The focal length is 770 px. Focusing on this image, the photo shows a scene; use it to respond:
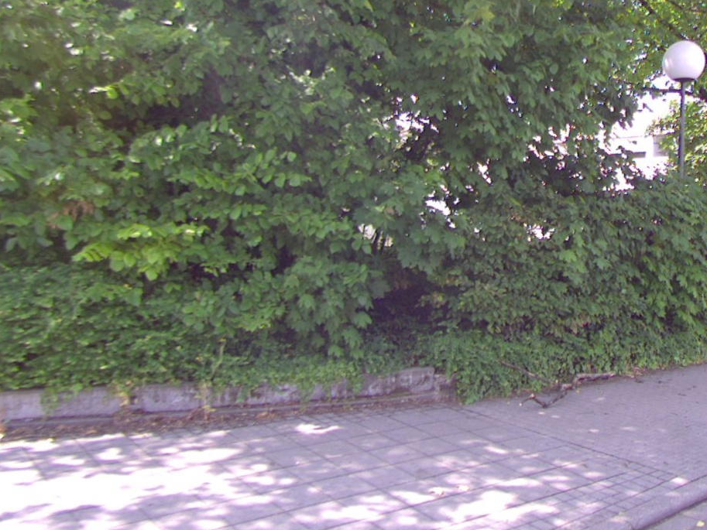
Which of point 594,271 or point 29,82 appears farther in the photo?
point 594,271

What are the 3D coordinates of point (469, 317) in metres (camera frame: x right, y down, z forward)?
(1.07, 0.46, 6.95)

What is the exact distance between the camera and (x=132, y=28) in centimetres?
547

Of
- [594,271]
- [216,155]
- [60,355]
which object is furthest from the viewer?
[594,271]

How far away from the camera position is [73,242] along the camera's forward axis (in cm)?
586

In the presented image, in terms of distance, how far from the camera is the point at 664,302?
809 cm

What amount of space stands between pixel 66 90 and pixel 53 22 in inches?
20.6

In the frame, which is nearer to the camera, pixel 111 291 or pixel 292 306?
pixel 111 291

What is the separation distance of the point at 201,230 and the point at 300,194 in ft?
3.88

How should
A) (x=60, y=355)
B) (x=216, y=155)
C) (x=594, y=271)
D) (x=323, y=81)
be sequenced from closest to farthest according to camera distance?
(x=60, y=355) → (x=323, y=81) → (x=216, y=155) → (x=594, y=271)

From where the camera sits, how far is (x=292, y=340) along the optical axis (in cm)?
670

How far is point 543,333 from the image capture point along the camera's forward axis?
725 centimetres

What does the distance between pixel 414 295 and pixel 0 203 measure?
4.11m

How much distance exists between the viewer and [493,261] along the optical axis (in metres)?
6.78

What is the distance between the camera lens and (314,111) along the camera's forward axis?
6.13 meters

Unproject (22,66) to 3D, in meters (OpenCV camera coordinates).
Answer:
(-2.46, -1.45, 6.10)

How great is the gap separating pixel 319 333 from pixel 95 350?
170cm

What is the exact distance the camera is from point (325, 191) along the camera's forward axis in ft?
21.0

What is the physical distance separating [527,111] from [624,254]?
7.03 ft

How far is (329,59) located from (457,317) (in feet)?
8.04

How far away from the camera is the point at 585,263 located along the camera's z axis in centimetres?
758

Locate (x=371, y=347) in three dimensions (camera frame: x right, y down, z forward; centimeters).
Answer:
(17, 68, 670)
